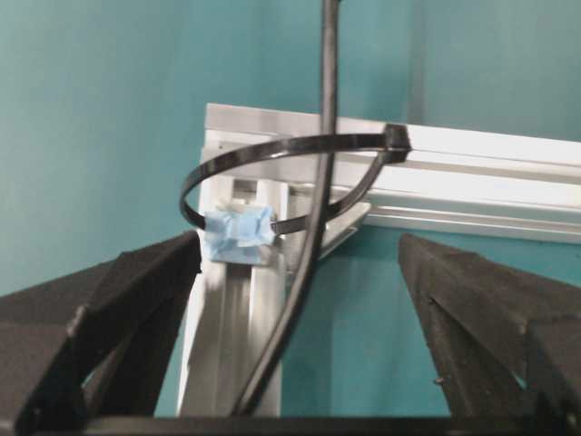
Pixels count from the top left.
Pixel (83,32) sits 0.243 m from the camera.
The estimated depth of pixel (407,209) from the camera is 0.210 m.
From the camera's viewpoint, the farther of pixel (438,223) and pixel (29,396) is pixel (438,223).
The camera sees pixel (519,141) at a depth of 0.214 m.
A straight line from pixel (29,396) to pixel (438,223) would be 0.174 m long.
